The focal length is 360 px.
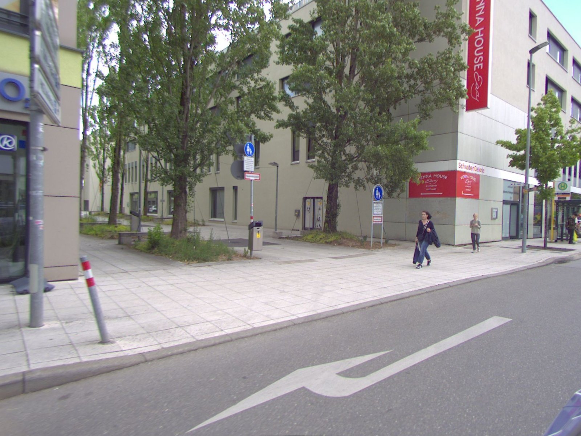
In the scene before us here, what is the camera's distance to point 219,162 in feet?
108

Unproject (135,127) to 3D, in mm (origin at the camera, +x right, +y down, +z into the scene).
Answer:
(-5371, -3036, 12619)

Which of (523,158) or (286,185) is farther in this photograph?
(286,185)

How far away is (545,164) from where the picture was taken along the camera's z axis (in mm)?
15877

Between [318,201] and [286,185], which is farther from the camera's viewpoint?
[286,185]

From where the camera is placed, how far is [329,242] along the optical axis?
16207 mm

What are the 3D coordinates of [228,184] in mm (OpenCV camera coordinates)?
(-5442, -2860, 31934)

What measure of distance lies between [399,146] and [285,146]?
13514 mm

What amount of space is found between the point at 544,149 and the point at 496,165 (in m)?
2.91

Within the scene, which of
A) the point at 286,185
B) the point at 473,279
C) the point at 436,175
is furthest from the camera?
the point at 286,185

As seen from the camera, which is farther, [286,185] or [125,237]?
[286,185]

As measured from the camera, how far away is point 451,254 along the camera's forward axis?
13.4m

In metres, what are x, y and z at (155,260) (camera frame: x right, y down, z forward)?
(-3.60, 1.09, 9.73)

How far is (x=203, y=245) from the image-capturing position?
10.9 m

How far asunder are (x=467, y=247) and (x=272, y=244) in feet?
27.9

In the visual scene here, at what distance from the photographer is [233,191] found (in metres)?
31.4

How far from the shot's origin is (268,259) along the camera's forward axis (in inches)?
418

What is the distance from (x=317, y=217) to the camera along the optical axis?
931 inches

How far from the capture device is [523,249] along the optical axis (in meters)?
15.1

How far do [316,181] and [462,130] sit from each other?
957 cm

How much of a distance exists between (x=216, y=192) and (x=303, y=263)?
25.1m

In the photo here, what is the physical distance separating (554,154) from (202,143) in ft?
49.1

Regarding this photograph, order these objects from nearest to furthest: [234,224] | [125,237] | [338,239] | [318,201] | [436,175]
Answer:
1. [125,237]
2. [338,239]
3. [436,175]
4. [318,201]
5. [234,224]
